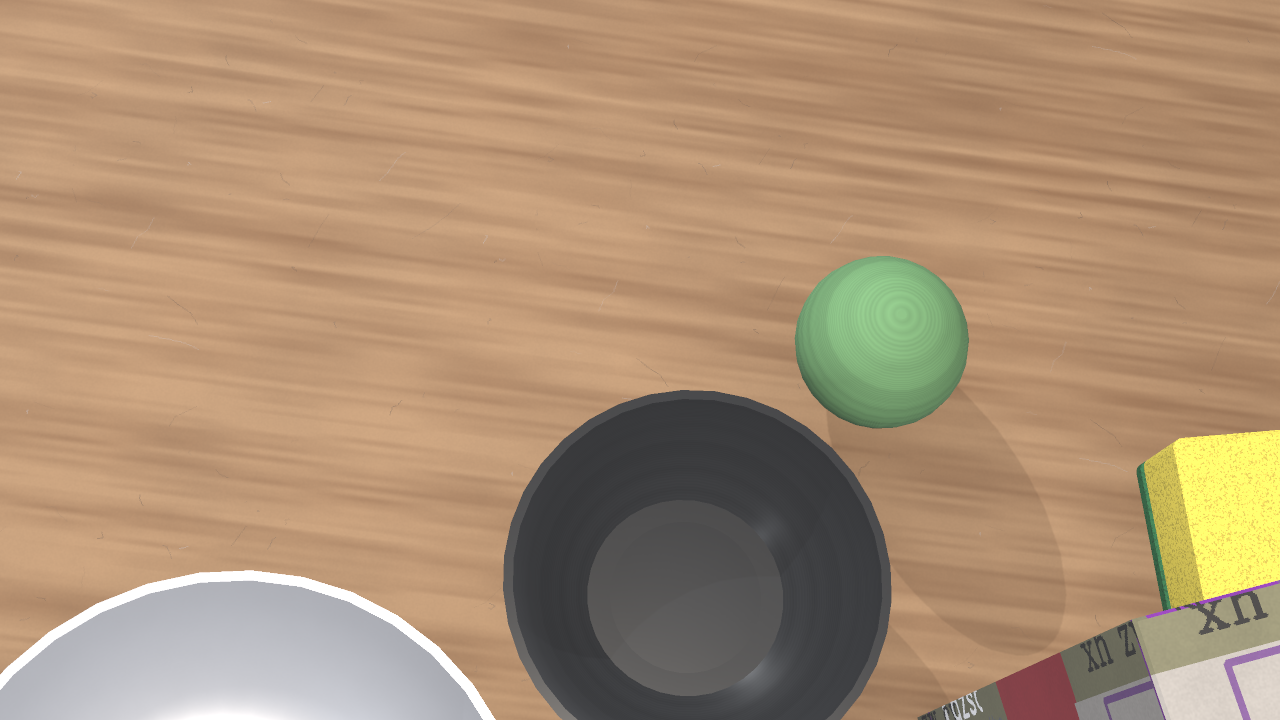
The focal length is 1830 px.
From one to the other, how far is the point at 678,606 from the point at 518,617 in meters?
0.062

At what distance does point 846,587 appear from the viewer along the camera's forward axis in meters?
0.582

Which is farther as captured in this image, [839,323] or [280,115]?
[280,115]

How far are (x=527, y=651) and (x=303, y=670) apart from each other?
0.071 meters

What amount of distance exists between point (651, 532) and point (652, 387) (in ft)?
0.167

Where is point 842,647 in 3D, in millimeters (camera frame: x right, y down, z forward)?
(64, 90, 574)

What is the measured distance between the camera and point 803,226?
2.104ft

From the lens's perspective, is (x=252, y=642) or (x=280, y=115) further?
(x=280, y=115)

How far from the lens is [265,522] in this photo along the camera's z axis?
0.590m

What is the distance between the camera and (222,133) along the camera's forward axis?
2.063 ft

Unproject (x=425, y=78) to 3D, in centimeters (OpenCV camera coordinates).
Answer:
(-7.6, -9.9, 64.3)

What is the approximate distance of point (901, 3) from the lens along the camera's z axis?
26.47 inches

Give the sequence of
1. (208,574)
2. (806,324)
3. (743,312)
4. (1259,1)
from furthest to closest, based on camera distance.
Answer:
(1259,1) → (743,312) → (806,324) → (208,574)

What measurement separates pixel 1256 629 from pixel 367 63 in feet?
1.210

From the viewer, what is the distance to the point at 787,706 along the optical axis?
572 mm

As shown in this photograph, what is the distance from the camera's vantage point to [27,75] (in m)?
0.628

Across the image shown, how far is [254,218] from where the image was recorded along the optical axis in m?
0.621
